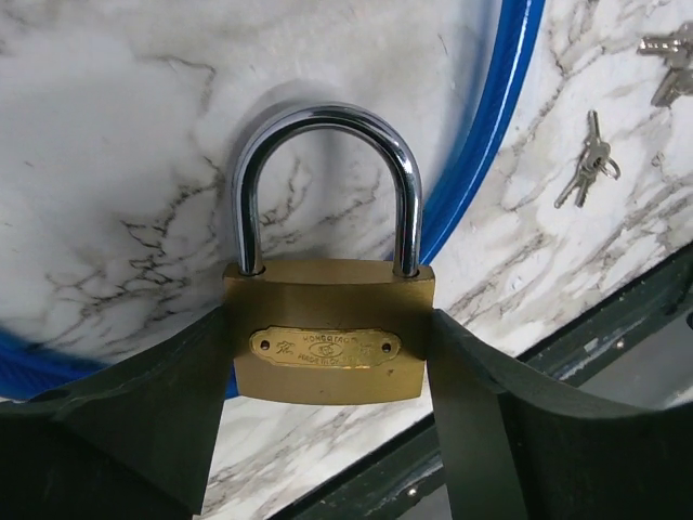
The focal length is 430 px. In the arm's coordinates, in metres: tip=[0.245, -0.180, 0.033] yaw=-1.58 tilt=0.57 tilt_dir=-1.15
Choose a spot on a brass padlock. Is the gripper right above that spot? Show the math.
Brass padlock: pixel (325, 336)
Where the gripper would land: (305, 285)
Error right in the picture ≈ -0.008 m (measured parallel to the ground, though from here the point appears right of the landing spot)
Error up in the picture ≈ 0.007 m (measured parallel to the ground, though from here the point appears below the landing spot)
Picture right, in the arm's axes = (cos(yaw), sin(yaw)) = (cos(-1.58), sin(-1.58)) = (-0.009, -1.000)
Picture up, in the arm's axes = (-sin(yaw), cos(yaw)) = (1.000, -0.009)
Move = error right × picture right + error up × picture up = -0.008 × (-0.009, -1.000) + 0.007 × (1.000, -0.009) = (0.007, 0.008) m
Goal = tip + move = (0.245, -0.180) + (0.007, 0.008) = (0.252, -0.172) m
Length of the move = √(0.007² + 0.008²) = 0.011 m
Lined up (within 0.02 m)? 0.011 < 0.02, so yes
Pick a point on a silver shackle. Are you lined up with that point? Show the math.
Silver shackle: pixel (325, 125)
Where the gripper would land: (305, 285)
Error right in the picture ≈ 0.003 m
Error up in the picture ≈ 0.066 m
Picture right, in the arm's axes = (cos(yaw), sin(yaw)) = (cos(-1.58), sin(-1.58)) = (-0.009, -1.000)
Picture up, in the arm's axes = (-sin(yaw), cos(yaw)) = (1.000, -0.009)
Move = error right × picture right + error up × picture up = 0.003 × (-0.009, -1.000) + 0.066 × (1.000, -0.009) = (0.066, -0.004) m
Goal = tip + move = (0.245, -0.180) + (0.066, -0.004) = (0.311, -0.184) m
Length of the move = √(0.066² + (-0.004)²) = 0.066 m
Lined up (within 0.02 m)? 0.066 ≥ 0.02, so no
